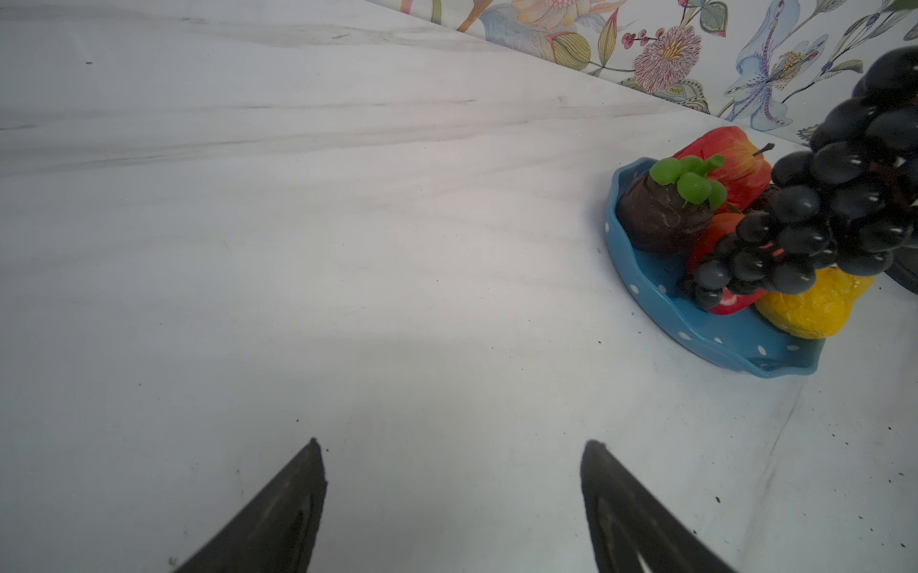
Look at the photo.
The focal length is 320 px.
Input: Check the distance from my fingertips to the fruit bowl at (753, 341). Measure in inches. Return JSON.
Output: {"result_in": 10.6}
